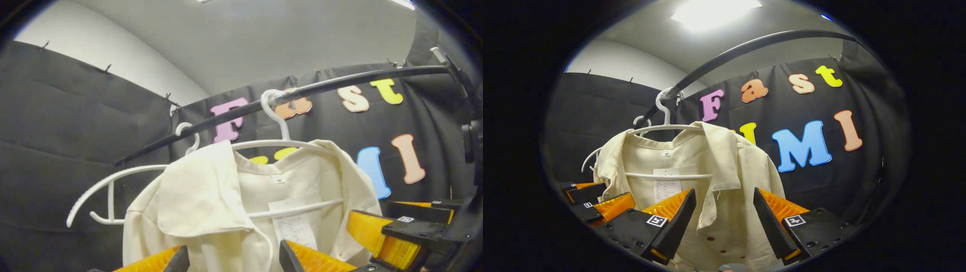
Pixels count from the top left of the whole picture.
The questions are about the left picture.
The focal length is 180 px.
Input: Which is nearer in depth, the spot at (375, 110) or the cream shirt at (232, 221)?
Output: the cream shirt at (232, 221)
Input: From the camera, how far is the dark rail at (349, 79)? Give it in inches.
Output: roughly 9.9 inches
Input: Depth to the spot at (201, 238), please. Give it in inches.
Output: roughly 5.6 inches
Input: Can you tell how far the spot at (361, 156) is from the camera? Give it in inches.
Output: roughly 28.2 inches
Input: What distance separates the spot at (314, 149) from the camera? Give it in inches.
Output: roughly 10.8 inches
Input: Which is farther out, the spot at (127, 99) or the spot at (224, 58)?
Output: the spot at (224, 58)
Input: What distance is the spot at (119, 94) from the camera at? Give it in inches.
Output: roughly 39.6 inches
